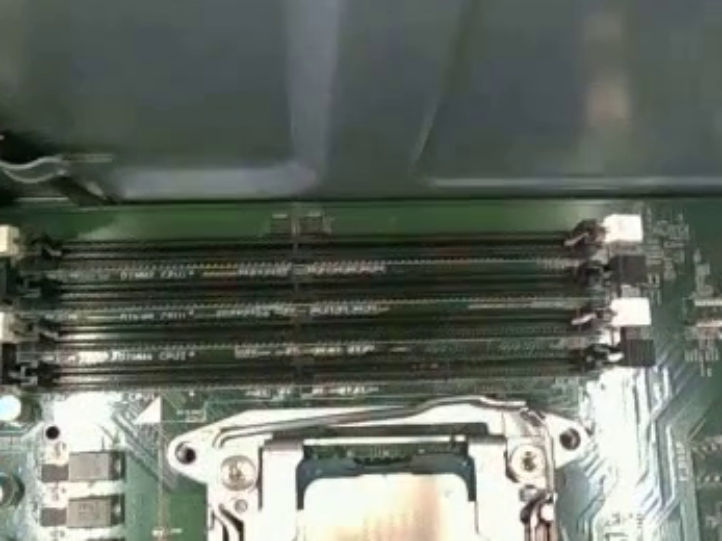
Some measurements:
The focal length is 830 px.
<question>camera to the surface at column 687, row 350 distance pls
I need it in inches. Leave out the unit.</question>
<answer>8.4</answer>
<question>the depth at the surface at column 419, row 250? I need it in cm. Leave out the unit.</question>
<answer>21.2</answer>
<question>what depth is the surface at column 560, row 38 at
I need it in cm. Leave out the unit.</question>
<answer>14.2</answer>
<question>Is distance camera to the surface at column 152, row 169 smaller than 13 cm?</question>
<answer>no</answer>
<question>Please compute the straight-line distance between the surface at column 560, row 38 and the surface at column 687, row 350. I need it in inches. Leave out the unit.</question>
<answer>4.2</answer>
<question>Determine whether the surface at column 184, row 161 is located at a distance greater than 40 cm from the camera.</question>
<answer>no</answer>
